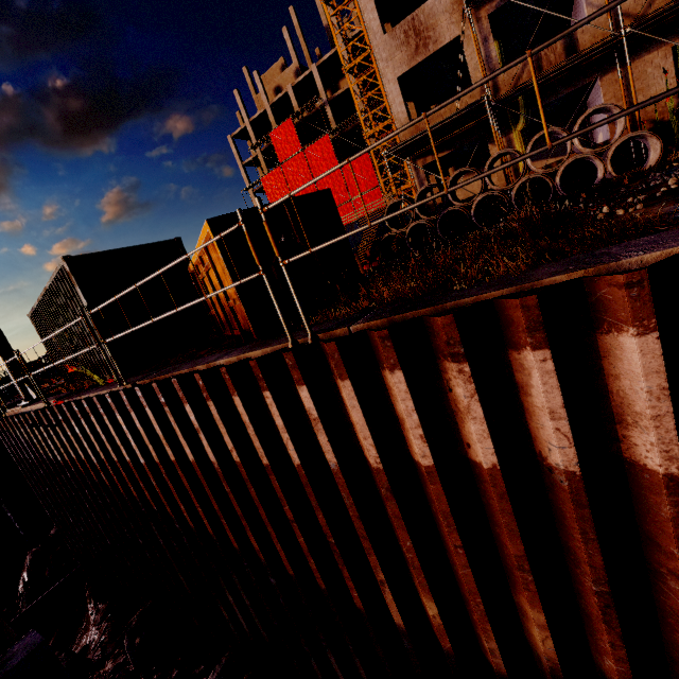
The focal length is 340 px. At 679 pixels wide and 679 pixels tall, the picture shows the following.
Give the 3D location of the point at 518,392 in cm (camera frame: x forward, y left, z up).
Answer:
(241, -127, -37)

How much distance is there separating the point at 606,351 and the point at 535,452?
0.91 metres

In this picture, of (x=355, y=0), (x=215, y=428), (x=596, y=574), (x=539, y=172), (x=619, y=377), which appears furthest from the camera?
(x=355, y=0)

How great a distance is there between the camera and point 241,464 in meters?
4.22

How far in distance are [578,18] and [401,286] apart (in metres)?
21.2

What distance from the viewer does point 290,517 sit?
4113mm

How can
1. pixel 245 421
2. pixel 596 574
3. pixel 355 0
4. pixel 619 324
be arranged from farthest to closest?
pixel 355 0, pixel 245 421, pixel 596 574, pixel 619 324

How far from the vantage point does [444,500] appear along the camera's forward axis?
2893 mm

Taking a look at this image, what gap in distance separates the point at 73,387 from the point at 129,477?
17.7 ft

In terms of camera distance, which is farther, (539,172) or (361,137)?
(361,137)

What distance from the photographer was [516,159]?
209cm

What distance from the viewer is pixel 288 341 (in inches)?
147

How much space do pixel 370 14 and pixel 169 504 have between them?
20368 millimetres

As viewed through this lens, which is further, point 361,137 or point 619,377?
point 361,137

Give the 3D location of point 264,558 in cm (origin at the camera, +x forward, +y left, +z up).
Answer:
(480, 106, -310)

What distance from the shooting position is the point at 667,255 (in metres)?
1.89

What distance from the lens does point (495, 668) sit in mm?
3312

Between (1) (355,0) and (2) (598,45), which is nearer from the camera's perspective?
(2) (598,45)

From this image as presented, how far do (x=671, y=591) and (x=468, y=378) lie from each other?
196 centimetres

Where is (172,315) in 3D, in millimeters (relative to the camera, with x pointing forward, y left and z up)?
(7941, 3909, 558)

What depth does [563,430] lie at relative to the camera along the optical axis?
221 centimetres

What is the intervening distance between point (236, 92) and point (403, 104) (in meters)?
41.3

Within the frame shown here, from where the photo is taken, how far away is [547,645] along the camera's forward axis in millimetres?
2902
